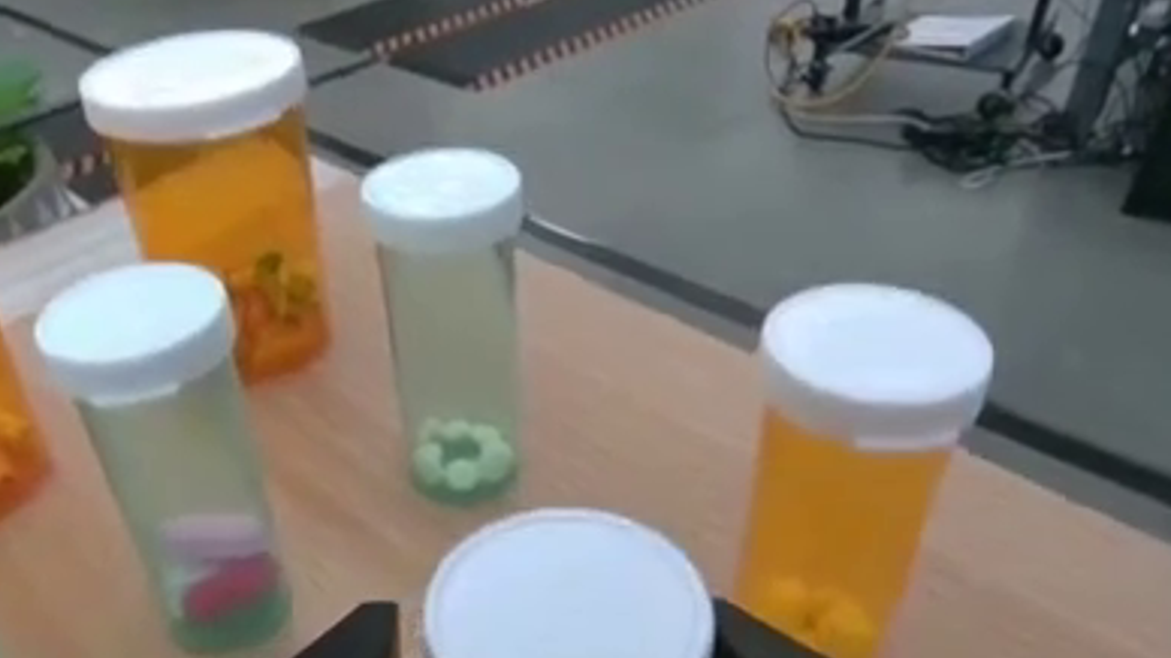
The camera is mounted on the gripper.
Operator: Looking at the picture, what's the actual width of the round white cap near (x=876, y=354)? Reply in plain English.
Robot: The estimated width of the round white cap near (x=876, y=354) is 26 millimeters.
